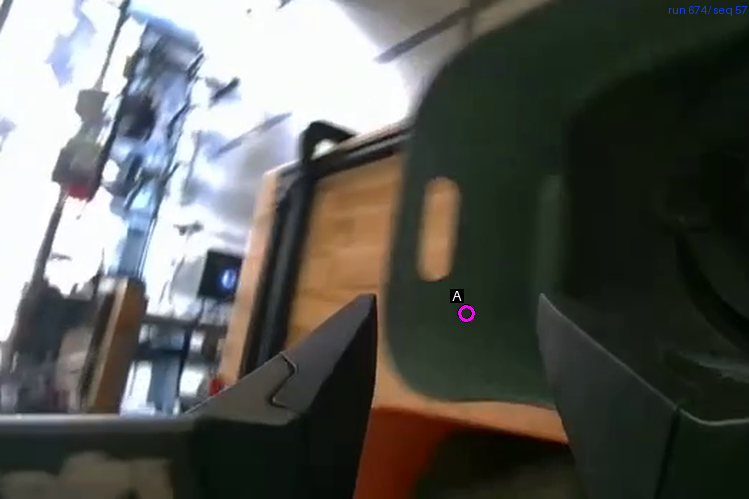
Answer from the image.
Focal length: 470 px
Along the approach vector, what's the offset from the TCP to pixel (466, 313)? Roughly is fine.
149 millimetres
